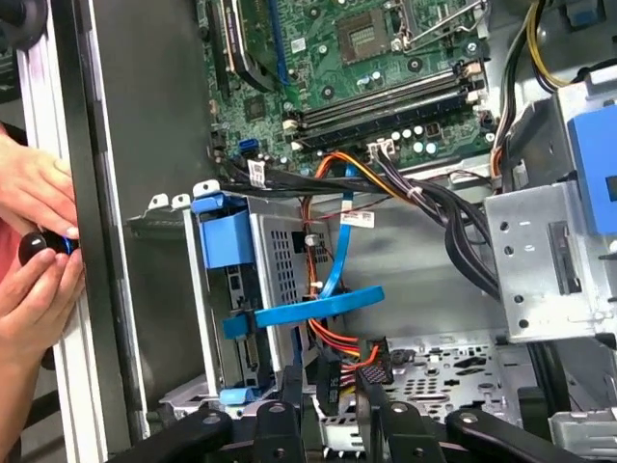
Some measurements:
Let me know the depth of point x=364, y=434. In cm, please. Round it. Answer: 13 cm
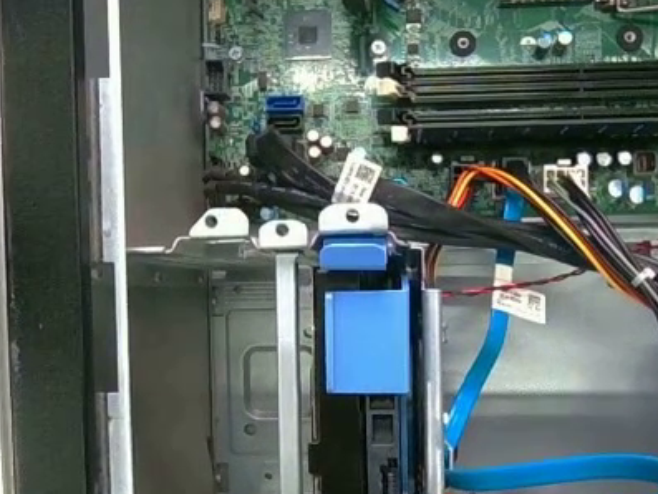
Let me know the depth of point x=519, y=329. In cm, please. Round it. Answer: 32 cm
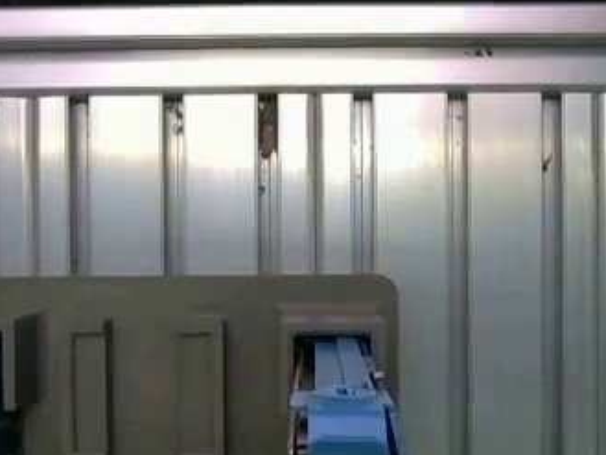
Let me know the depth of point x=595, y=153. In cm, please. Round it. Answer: 31 cm
